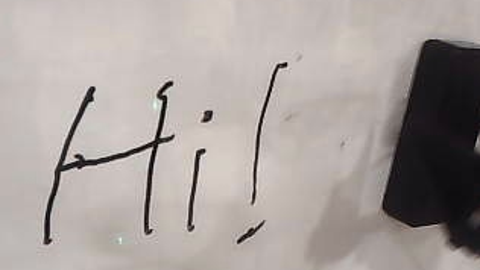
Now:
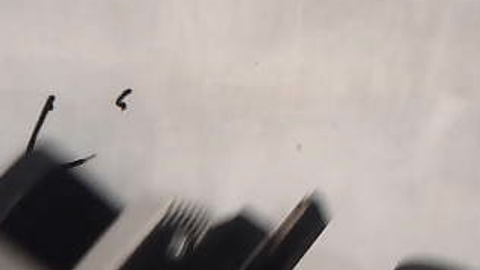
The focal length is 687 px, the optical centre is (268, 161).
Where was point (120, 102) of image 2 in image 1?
[161, 95]
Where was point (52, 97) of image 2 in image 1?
[92, 89]
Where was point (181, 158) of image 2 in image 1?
[222, 153]
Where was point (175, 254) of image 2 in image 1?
moved
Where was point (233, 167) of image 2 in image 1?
[274, 164]
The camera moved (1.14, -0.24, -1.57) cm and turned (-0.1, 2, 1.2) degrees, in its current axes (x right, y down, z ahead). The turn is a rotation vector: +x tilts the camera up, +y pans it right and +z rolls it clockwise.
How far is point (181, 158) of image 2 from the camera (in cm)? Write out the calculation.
In image 1: (222, 153)
Lens distortion: small
Without the rotation = (222, 153) rotated by (0.1, -2, -1.2) degrees = (198, 153)
Disparity in x = 198 - 181 = 17 px
Pixels from centre = 198 - 268 = -70 px
Depth = (focal length * move right - pixels from centre * move ahead) / disparity = (687 * 1.14 - (-70) * (-1.57)) / 17 = (783.18 - 109.9) / 17 = 673.28 / 17 = 39.6 cm
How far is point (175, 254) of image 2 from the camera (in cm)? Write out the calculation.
In image 1: it moved, so can't triangulate
Depth: about 27.8 cm
